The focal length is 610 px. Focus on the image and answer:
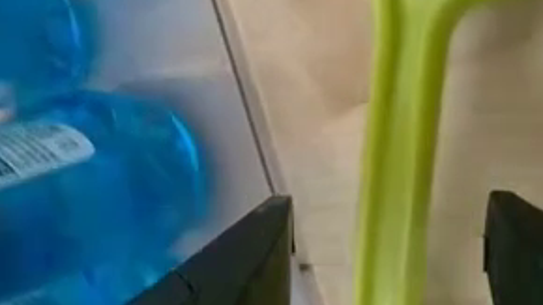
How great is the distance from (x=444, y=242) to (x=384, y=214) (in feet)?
0.07

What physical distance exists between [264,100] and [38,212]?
6.0 centimetres

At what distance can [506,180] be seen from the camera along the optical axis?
0.381 ft

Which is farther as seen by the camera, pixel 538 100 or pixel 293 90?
pixel 293 90

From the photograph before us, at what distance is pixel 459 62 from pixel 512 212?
1.42 inches

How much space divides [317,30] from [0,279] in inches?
3.59

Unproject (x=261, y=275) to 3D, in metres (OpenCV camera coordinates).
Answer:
(-0.001, 0.015, 0.078)

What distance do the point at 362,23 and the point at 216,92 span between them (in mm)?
54

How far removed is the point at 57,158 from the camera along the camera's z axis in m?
0.15

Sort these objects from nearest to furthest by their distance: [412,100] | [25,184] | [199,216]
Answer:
[412,100] → [25,184] → [199,216]

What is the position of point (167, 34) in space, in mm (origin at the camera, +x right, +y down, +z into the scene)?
(-30, -35, 178)

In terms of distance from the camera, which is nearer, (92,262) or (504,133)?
(504,133)

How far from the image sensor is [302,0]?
0.463 feet

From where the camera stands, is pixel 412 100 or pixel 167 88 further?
pixel 167 88

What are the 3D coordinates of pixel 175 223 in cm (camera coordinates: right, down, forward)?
(-2.6, 1.9, 17.3)

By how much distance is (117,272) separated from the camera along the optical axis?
165 millimetres

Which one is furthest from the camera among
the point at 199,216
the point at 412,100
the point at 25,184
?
the point at 199,216

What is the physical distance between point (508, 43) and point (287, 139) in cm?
6.4

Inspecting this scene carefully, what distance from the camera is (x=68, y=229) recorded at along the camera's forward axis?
153mm

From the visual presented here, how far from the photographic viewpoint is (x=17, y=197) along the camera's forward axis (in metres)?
0.14

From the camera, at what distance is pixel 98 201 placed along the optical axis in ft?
0.52

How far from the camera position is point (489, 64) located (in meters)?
0.11

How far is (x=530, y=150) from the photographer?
4.38 inches
